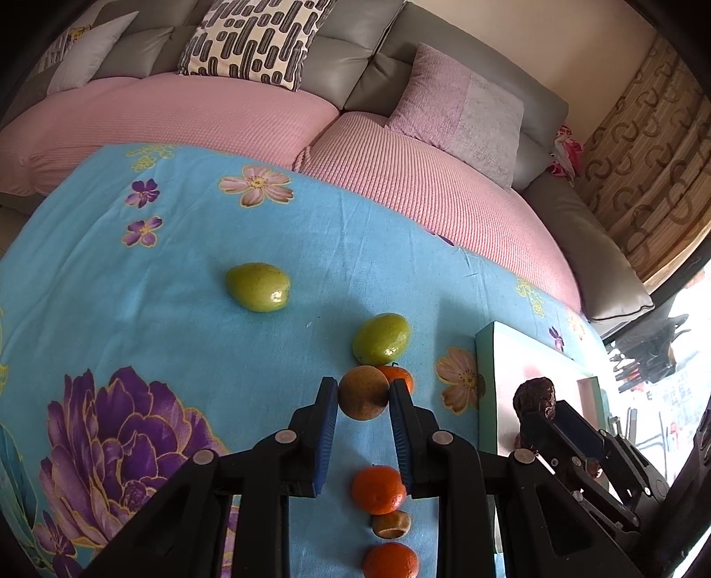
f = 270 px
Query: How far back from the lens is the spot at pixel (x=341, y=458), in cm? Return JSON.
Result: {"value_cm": 16.8}
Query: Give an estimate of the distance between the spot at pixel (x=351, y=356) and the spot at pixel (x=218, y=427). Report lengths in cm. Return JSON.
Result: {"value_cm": 11.5}
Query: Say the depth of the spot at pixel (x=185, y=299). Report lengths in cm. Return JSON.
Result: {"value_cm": 17.9}
